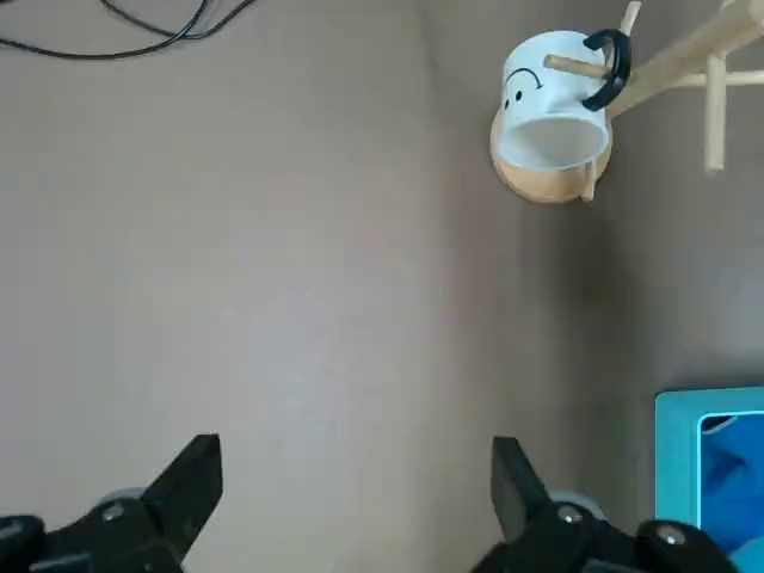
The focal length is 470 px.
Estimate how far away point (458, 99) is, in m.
0.576
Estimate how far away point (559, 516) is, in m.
0.095
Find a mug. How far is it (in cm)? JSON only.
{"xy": [555, 130], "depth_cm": 38.9}
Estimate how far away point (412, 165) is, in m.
0.585
